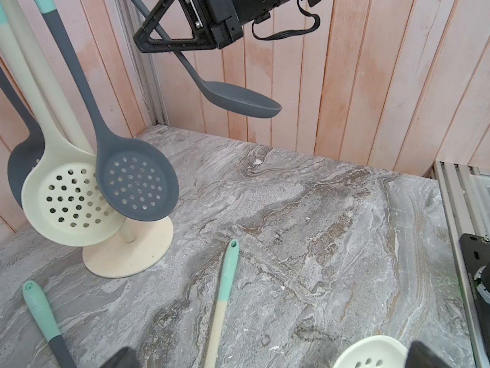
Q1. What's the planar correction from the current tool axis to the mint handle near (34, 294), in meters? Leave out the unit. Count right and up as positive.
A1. [-0.32, -0.18]

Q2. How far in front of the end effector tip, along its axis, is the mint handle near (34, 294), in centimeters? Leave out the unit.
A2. 21

